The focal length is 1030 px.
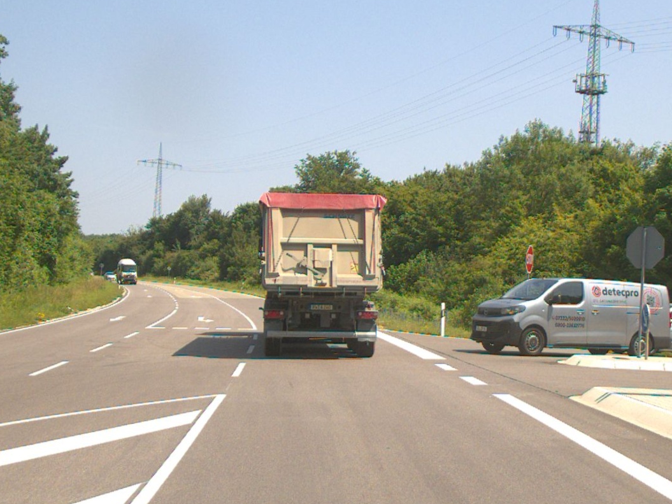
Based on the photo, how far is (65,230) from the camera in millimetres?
75581

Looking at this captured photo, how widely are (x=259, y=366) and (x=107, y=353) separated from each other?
477 cm

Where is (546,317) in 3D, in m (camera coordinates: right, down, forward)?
(5.06, 1.51, 24.60)

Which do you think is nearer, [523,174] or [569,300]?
[569,300]

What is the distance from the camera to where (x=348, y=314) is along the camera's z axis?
22.0 meters

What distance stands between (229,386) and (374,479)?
770 centimetres

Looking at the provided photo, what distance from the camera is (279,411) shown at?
496 inches

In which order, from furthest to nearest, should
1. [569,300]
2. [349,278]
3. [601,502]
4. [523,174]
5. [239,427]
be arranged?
[523,174]
[569,300]
[349,278]
[239,427]
[601,502]

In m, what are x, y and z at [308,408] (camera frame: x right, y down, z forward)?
(-0.34, 1.88, 12.88)

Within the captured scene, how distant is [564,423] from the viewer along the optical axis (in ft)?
37.8

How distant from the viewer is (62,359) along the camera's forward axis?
832 inches

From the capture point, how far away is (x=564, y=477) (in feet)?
27.2

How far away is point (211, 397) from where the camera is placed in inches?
554

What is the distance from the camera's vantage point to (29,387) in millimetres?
15478

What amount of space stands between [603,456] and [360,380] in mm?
7634

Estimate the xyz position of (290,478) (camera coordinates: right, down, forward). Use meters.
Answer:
(-0.36, 1.74, 8.24)

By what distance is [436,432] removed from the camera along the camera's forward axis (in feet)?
35.5

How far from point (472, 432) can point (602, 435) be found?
1330mm

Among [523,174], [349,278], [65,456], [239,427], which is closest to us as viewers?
[65,456]

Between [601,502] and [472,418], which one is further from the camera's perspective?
[472,418]

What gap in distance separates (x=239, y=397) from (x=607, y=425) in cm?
517

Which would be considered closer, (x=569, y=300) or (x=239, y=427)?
(x=239, y=427)

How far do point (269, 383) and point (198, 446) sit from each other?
649cm
